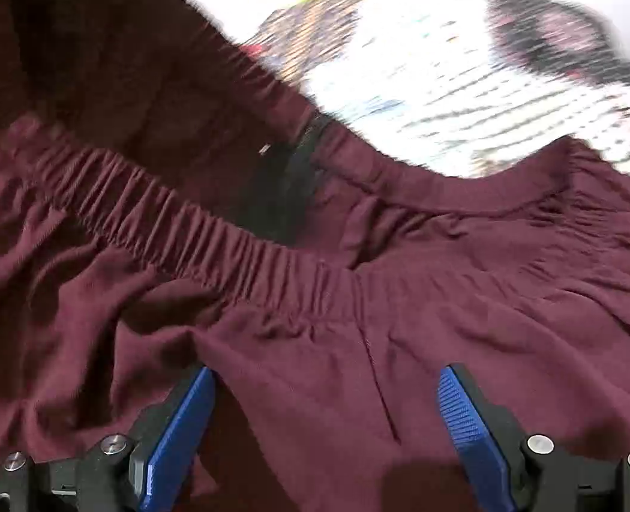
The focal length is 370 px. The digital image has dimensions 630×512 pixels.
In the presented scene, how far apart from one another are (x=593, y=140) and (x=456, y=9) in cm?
28.6

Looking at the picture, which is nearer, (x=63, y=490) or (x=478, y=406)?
(x=63, y=490)

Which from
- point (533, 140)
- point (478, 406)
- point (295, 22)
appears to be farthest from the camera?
point (295, 22)

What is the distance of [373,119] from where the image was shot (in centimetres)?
41.1

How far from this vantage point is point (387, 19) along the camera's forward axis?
466 mm

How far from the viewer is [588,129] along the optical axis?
0.330 metres

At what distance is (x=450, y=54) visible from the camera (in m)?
0.430

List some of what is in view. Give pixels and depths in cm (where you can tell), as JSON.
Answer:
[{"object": "maroon garment", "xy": [335, 301]}, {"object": "patterned bedspread", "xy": [455, 77], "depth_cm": 41.4}]

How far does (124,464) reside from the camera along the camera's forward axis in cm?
6.5

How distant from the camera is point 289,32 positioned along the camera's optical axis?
21.33 inches

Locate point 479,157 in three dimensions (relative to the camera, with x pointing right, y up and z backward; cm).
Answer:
(15.6, 9.6, -32.3)

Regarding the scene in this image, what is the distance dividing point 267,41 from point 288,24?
55mm

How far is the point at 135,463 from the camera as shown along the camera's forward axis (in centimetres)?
6.4

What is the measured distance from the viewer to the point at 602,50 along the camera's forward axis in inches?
14.44

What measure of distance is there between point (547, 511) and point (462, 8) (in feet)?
1.988

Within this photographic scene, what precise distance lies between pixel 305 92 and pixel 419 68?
159 mm

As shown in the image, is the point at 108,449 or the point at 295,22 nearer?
the point at 108,449

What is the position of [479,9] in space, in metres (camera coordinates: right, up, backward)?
(0.245, 0.380, -0.432)
